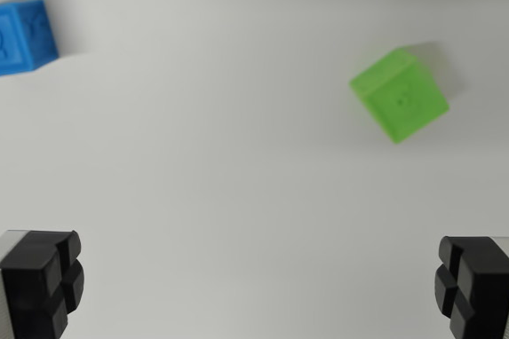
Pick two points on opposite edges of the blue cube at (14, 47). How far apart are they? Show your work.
Real span ≈ 5.3 cm
Endpoints: (7, 3), (19, 73)
Apparent span = √((19 - 7)² + (73 - 3)²) = 71 px
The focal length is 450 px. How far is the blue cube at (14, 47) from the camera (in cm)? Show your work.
Depth = focal length · real span / apparent span = 450 · 5.3 / 71 = 33.6 cm
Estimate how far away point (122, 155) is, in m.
0.435
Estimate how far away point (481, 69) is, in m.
0.414
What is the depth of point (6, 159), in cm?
43.4
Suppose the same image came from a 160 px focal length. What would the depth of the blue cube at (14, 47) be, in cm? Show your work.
Depth = focal length · real span / apparent span = 160 · 5.3 / 71 = 11.9 cm
